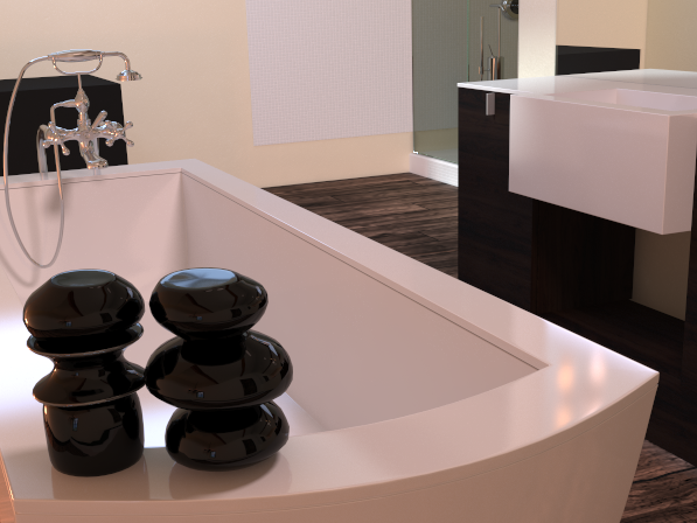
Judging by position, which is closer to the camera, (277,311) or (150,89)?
(277,311)

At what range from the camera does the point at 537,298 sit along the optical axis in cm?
304

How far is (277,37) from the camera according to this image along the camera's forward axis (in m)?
6.07

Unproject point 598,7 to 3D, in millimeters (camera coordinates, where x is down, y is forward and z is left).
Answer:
(-758, 3130, -743)

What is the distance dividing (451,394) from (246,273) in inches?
39.5

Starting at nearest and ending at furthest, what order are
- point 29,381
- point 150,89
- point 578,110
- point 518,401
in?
point 518,401 → point 29,381 → point 578,110 → point 150,89

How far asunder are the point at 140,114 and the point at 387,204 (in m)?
1.50

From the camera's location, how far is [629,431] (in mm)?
1318

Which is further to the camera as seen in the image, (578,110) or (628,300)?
(628,300)

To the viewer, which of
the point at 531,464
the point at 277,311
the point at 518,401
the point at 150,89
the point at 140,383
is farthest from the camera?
the point at 150,89

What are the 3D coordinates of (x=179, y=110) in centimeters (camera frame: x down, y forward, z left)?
(-87, 593, 98)

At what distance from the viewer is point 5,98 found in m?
4.46

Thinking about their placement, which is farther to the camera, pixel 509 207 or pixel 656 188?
pixel 509 207

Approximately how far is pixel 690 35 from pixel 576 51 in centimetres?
50

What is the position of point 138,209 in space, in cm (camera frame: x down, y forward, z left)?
(-15, 297, 61)

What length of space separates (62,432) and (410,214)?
14.5ft

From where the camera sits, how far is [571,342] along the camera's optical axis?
1.45m

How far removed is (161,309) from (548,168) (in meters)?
1.85

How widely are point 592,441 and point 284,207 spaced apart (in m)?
1.29

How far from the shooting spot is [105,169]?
9.85 ft

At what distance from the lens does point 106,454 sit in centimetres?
106

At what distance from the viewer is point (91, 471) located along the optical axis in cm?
106

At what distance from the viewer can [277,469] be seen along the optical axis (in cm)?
108
